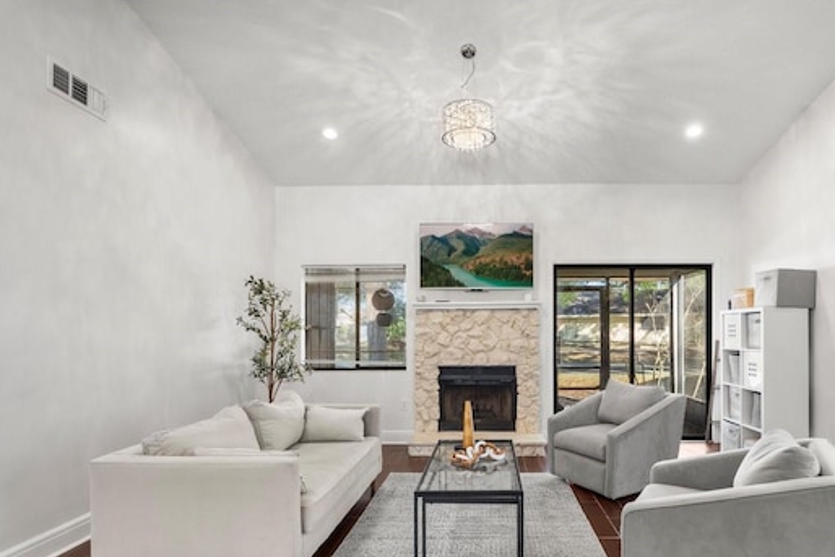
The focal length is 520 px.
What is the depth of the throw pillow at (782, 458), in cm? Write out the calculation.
Edge pixels: (733, 479), (820, 468)
Physical size ≈ 35.8 cm
Size in the image = √((820 − 733)² + (479 − 468)²) = 88 px
Depth = focal length × physical size / size in the image = 520 × 35.8 / 88 = 211.5 cm
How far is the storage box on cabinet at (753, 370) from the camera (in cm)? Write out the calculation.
Edge pixels: (752, 350), (753, 389)
Physical size ≈ 37.2 cm
Size in the image = √((753 − 752)² + (389 − 350)²) = 39 px
Depth = focal length × physical size / size in the image = 520 × 37.2 / 39 = 496.0 cm
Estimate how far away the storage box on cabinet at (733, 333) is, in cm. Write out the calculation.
Edge pixels: (732, 311), (732, 350)
Physical size ≈ 39.3 cm
Size in the image = 350 − 311 = 39 px
Depth = focal length × physical size / size in the image = 520 × 39.3 / 39 = 524.0 cm
